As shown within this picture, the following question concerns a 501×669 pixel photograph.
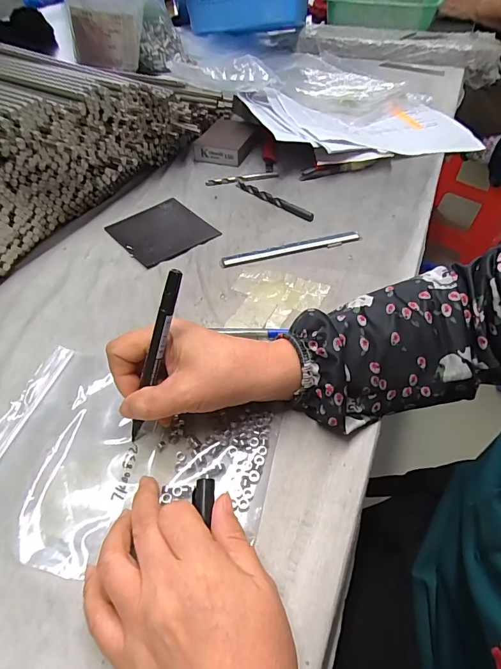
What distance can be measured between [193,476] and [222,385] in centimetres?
6.9

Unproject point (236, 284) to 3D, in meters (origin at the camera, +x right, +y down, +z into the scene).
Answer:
(-0.014, -0.050, 0.387)

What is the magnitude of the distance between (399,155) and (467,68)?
17.99 inches

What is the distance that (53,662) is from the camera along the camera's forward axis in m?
0.200

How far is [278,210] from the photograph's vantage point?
47.8 centimetres

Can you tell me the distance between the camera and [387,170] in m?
0.536

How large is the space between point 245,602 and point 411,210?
0.452 metres

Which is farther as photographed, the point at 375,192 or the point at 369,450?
the point at 375,192

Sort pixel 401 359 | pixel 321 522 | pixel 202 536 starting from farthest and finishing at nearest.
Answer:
1. pixel 401 359
2. pixel 321 522
3. pixel 202 536

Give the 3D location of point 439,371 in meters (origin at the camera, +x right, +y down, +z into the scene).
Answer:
(0.135, 0.026, 0.273)

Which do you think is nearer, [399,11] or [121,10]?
[121,10]

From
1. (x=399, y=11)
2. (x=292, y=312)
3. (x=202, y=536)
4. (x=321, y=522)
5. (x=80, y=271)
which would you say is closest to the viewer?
(x=202, y=536)

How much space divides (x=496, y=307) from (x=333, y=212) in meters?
0.251

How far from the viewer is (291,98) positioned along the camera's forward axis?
0.643 m

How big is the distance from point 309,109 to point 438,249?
967 millimetres

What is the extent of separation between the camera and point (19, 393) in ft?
1.000

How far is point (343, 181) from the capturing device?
520mm

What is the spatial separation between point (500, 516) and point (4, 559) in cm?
28.1

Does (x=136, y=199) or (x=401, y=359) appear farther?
(x=136, y=199)

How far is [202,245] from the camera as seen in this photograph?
431mm

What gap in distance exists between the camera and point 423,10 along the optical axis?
2.945 ft

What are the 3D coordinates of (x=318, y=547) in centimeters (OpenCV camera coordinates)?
(4.2, 13.0, 23.4)

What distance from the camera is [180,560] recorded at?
0.622 ft
